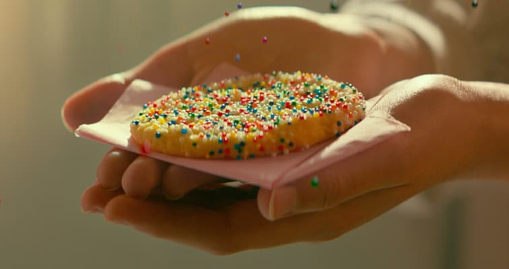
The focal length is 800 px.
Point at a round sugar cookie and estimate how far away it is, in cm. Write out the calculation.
Pixel: (248, 116)
Opposite edges: (130, 130), (365, 103)
Span in the image = √((365 − 130)² + (130 − 103)²) = 237 px
Physical span ≈ 9.1 cm
Depth = focal length × physical span / span in the image = 800 × 9.1 / 237 = 30.7 cm
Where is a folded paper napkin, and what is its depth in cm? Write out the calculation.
Pixel: (248, 167)
Opposite edges: (81, 126), (409, 129)
Span in the image = √((409 − 81)² + (129 − 126)²) = 328 px
Physical span ≈ 11.8 cm
Depth = focal length × physical span / span in the image = 800 × 11.8 / 328 = 28.8 cm
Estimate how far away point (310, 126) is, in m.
0.29
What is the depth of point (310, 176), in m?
0.27
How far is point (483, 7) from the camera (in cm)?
44.7
